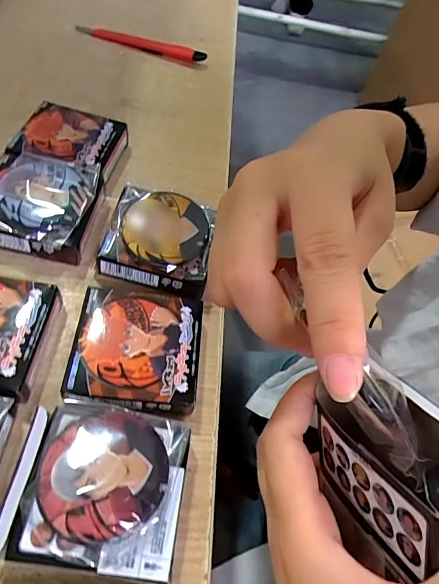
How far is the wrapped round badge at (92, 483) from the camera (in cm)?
18.0
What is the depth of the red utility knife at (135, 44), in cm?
43.3
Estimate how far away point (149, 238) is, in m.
0.259
